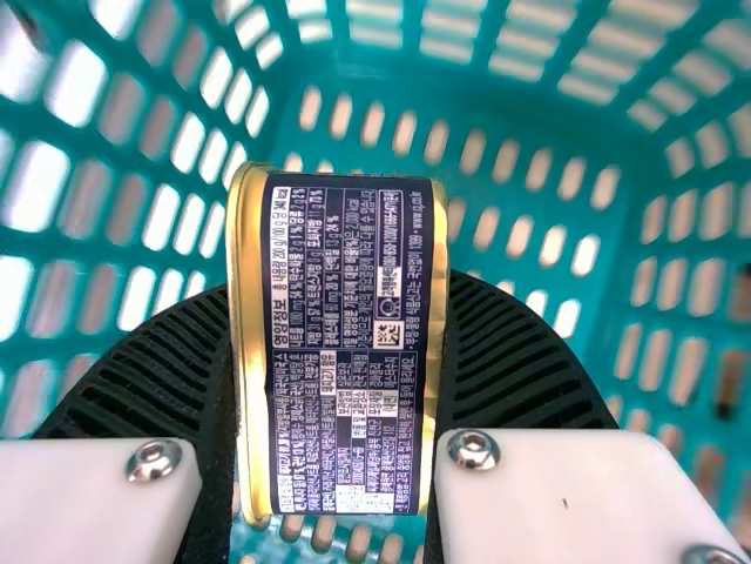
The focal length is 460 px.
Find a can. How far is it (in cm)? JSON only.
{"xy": [342, 264], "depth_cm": 10.0}
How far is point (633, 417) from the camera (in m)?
0.21
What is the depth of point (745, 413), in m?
0.16
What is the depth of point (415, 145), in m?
0.24
